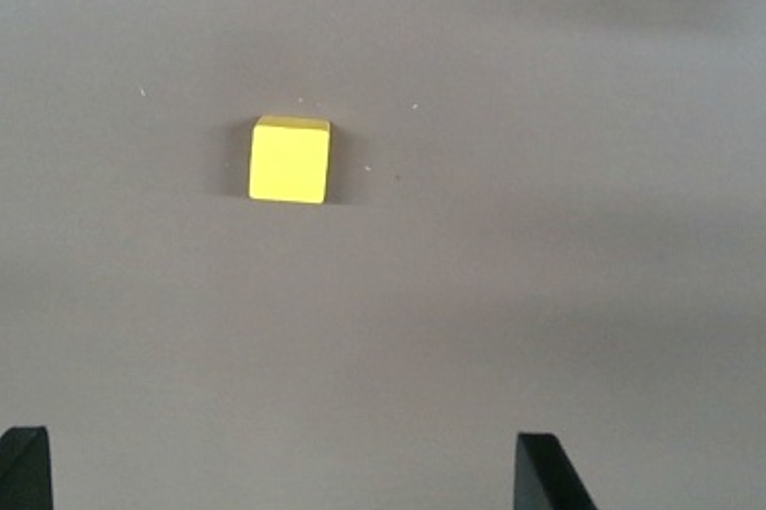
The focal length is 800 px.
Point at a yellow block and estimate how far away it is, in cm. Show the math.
Pixel: (289, 146)
Edges: (286, 199), (292, 118)
Span in the image = √((292 - 286)² + (199 - 118)²) = 81 px
True span ≈ 5.4 cm
Distance from the camera = focal length · true span / span in the image = 800 · 5.4 / 81 = 53.3 cm
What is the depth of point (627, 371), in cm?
60.4
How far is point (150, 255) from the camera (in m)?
0.584
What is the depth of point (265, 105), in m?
0.562
